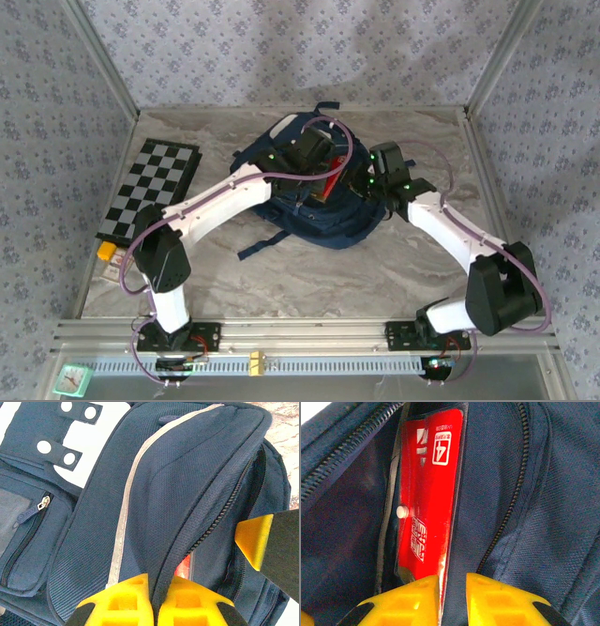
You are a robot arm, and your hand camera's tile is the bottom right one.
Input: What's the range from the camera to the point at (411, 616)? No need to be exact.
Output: about 57 millimetres
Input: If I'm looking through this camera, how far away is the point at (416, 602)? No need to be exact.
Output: about 65 millimetres
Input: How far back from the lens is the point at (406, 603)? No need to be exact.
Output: about 64 millimetres
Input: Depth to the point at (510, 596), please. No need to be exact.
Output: about 69 millimetres
